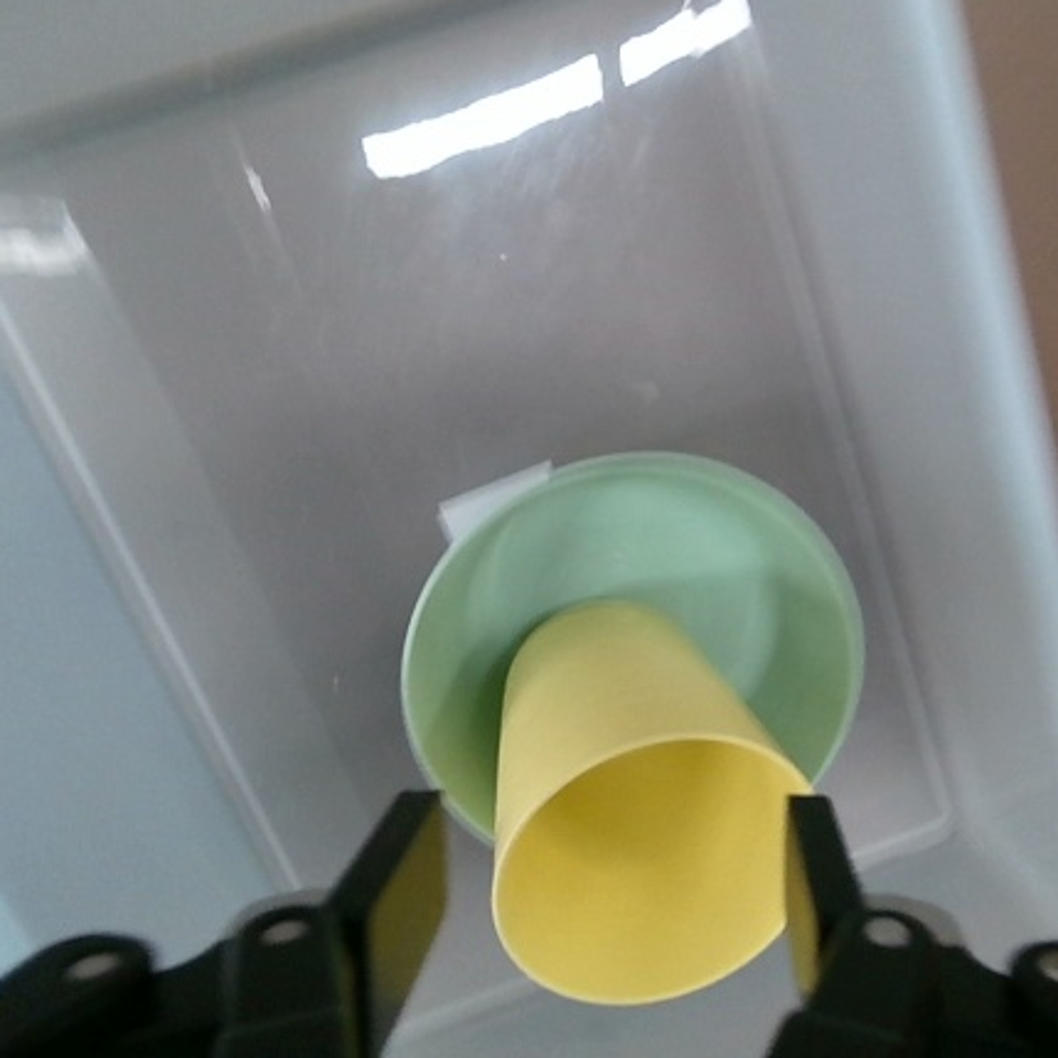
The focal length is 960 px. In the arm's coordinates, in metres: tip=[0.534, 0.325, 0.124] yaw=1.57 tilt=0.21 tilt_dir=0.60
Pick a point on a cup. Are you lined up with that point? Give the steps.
Cup: at (643, 781)
Where the gripper would land: (604, 735)
Error right in the picture ≈ 0.011 m
Error up in the picture ≈ -0.038 m
Picture right, in the arm's axes = (cos(yaw), sin(yaw)) = (cos(1.57), sin(1.57)) = (0.001, 1.000)
Picture up, in the arm's axes = (-sin(yaw), cos(yaw)) = (-1.000, 0.001)
Move = error right × picture right + error up × picture up = 0.011 × (0.001, 1.000) + (-0.038) × (-1.000, 0.001) = (0.038, 0.011) m
New position = tip + move = (0.534, 0.325) + (0.038, 0.011) = (0.572, 0.336) m
Distance to move = √(0.038² + 0.011²) = 0.040 m
Lined up (within 0.02 m)? 0.040 ≥ 0.02, so no
